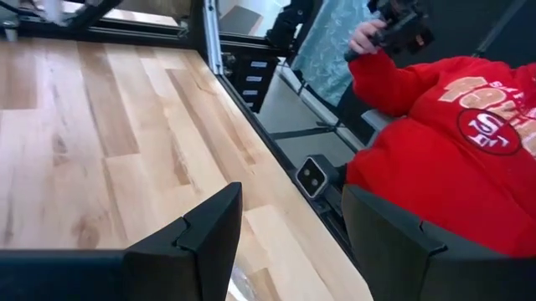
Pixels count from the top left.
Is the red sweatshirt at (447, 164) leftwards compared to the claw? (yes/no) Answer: No.
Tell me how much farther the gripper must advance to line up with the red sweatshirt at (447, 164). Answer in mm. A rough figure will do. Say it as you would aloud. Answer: Two hundred seventy-nine millimetres.
